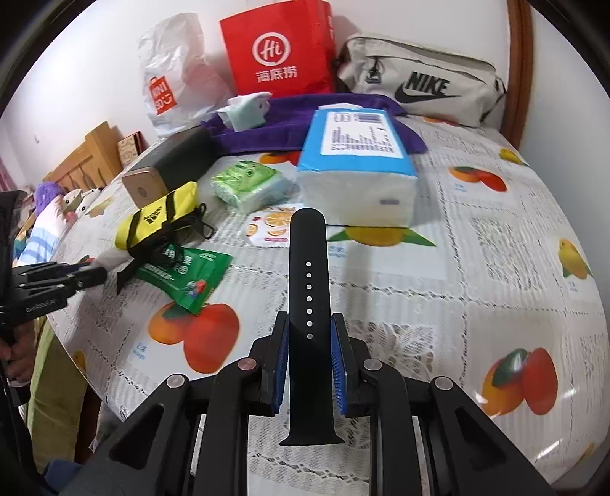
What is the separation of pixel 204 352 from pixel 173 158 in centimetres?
23.0

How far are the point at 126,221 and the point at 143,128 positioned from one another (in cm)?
80.3

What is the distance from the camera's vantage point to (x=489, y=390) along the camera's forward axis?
0.097 meters

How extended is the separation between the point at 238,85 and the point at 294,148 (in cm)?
33.8

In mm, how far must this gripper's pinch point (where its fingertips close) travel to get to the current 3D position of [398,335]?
54

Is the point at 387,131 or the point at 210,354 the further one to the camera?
the point at 387,131

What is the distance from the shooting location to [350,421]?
0.349 ft

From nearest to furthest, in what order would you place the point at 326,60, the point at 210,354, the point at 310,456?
the point at 310,456 < the point at 210,354 < the point at 326,60

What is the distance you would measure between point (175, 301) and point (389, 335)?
16.2 centimetres

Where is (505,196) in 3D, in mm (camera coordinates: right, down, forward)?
(236, -76, 203)

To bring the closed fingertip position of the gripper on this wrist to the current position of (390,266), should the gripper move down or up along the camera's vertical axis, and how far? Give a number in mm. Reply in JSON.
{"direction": "up", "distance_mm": 31}

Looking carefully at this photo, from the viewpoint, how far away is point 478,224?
180mm

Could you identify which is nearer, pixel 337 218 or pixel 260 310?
pixel 260 310

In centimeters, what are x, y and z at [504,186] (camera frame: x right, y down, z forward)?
(25.1, -9.4, 21.5)

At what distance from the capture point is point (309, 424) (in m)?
0.085

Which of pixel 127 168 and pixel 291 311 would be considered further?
pixel 127 168

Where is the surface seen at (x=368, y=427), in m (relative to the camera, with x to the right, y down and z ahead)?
(0.033, 0.093, 0.103)

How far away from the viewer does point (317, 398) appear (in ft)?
0.307

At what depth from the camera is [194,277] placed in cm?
17.4

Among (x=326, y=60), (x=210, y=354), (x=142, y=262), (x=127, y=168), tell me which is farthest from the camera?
(x=127, y=168)

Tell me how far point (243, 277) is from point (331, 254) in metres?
0.069

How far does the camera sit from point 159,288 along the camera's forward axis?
17.6cm

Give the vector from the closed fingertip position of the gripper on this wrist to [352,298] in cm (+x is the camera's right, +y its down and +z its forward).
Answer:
(2.7, -1.1, 2.3)

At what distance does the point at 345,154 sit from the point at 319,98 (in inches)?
13.50

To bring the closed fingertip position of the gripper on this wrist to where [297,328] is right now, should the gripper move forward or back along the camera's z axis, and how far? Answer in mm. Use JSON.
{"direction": "back", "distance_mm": 23}

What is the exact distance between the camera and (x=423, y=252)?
168mm

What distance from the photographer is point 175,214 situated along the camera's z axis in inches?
7.67
